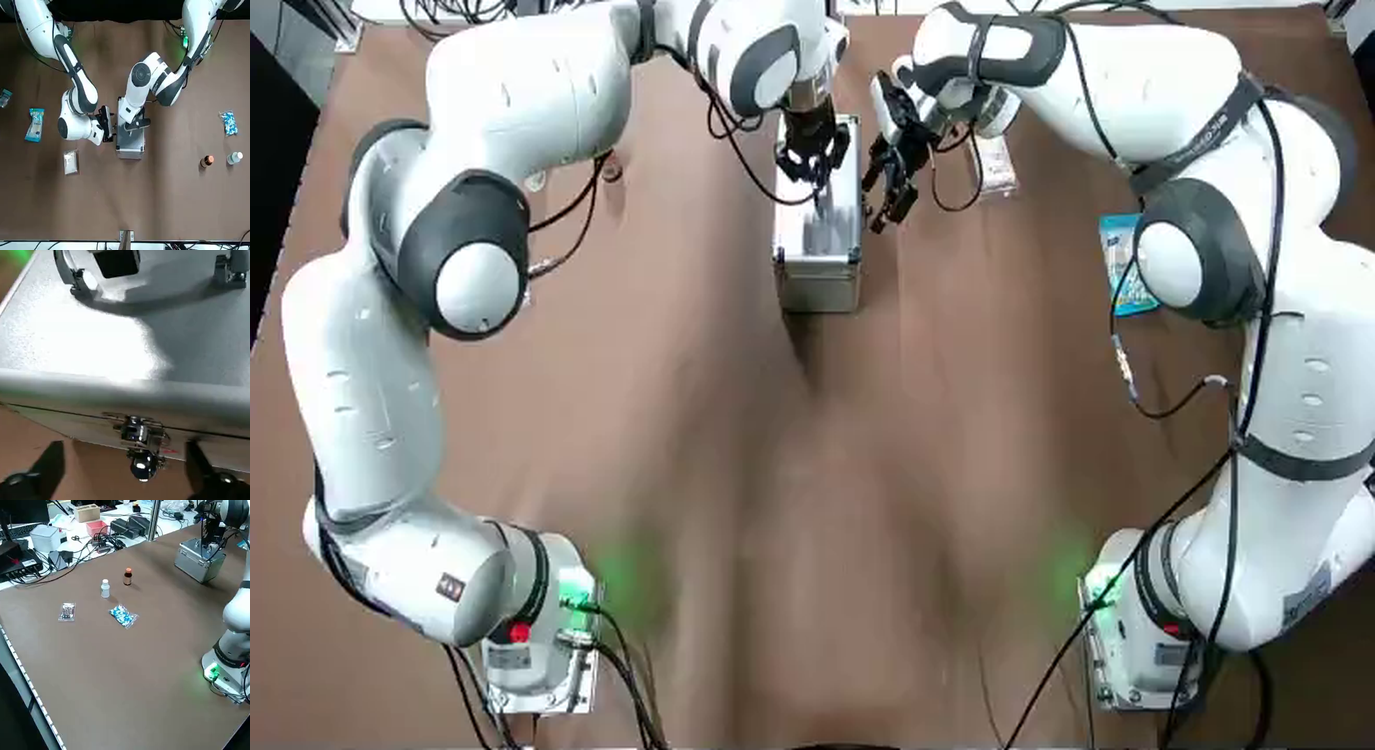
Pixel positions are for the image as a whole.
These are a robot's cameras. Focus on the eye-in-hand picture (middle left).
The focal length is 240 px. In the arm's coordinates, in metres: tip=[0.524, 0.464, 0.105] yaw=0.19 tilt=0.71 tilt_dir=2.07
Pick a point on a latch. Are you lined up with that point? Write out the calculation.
Latch: at (140, 434)
Spot straight below the gripper: (126, 445)
Error right in the image ≈ 0.017 m
Error up in the image ≈ -0.001 m
Image right, in the arm's axes = (cos(yaw), sin(yaw)) = (cos(0.19), sin(0.19)) = (0.982, 0.189)
Image up, in the arm's axes = (-sin(yaw), cos(yaw)) = (-0.189, 0.982)
Move = error right × image right + error up × image up = 0.017 × (0.982, 0.189) + (-0.001) × (-0.189, 0.982) = (0.017, 0.002) m
Goal = tip + move = (0.524, 0.464) + (0.017, 0.002) = (0.541, 0.466) m
Length of the move = √(0.017² + 0.002²) = 0.017 m
Lined up (within 0.02 m)? 0.017 < 0.02, so yes
